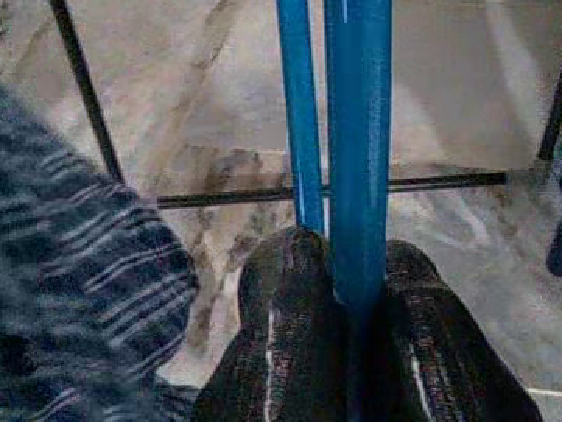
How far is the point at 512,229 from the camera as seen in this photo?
83.4 cm

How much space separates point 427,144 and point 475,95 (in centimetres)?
10.5

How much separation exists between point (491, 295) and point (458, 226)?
3.96 inches

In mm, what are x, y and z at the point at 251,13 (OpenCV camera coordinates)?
(-44, -306, 990)

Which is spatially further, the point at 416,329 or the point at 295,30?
the point at 295,30

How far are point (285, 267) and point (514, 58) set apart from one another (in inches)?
36.95

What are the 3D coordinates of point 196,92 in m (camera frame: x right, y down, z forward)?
(-0.123, -0.174, 0.942)

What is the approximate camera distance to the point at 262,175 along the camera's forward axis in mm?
885

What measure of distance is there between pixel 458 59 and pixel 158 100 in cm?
44.7

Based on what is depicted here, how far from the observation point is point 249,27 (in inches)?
38.58

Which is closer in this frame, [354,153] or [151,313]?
[354,153]

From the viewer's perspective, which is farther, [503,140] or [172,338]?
[503,140]

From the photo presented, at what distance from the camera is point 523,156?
0.869 m

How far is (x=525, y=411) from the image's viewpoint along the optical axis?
0.206 ft

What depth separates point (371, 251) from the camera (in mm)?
76

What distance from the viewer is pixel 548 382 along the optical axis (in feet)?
2.486

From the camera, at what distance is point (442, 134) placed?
88.8 cm
